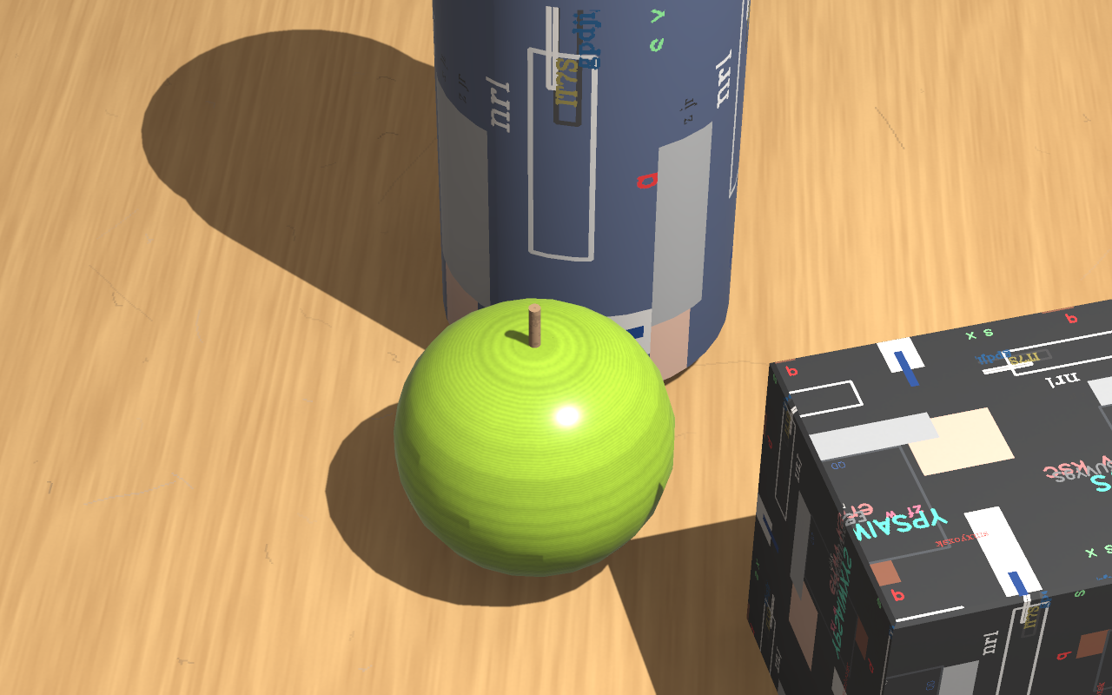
> Pixel [934, 509] or pixel [743, 199]: which one is nearer the camera?
pixel [934, 509]
> what is distance between pixel [934, 509] and pixel [429, 164]
~22.7 centimeters
> Depth of pixel [380, 54] from the viewer?
~67.7 centimeters
> Measure the straight-line distance from pixel [380, 54] to pixel [757, 540].
~21.8 centimeters
> Could you estimate how far pixel [858, 546] is from the camera?
~44.9 centimeters
> How far from the camera would you say pixel [757, 540] is?
~51.6 centimeters
> How far back from the lens is pixel [445, 8]?
~52.4 centimeters
> Range to pixel [429, 164]?
~64.4 centimeters
